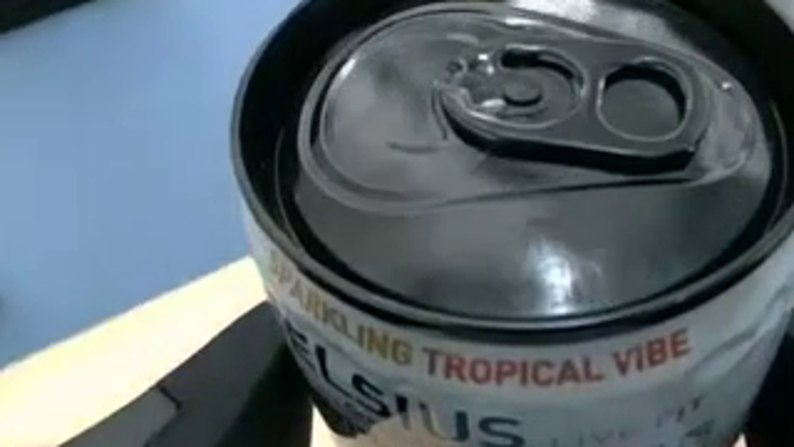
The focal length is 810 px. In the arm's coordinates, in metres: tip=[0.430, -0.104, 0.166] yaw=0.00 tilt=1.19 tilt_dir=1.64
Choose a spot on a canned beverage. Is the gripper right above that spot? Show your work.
Canned beverage: pixel (537, 279)
Spot straight below the gripper: (530, 329)
Offset right in the picture ~ 0.003 m
Offset up in the picture ~ -0.027 m, after correcting for the viewing angle (in raw pixels, the point is above the landing spot)
Picture right, in the arm's axes = (cos(yaw), sin(yaw)) = (cos(0.00), sin(0.00)) = (1.000, 0.000)
Picture up, in the arm's axes = (-sin(yaw), cos(yaw)) = (0.000, 1.000)
Move = offset right * picture right + offset up * picture up = 0.003 * (1.000, 0.000) + (-0.027) * (0.000, 1.000) = (0.003, -0.027) m
Goal = tip + move = (0.430, -0.104) + (0.003, -0.027) = (0.433, -0.131) m
Distance to move = sqrt(0.003**2 + (-0.027)**2) = 0.027 m
Lined up (within 0.02 m)? 0.027 >= 0.02, so no
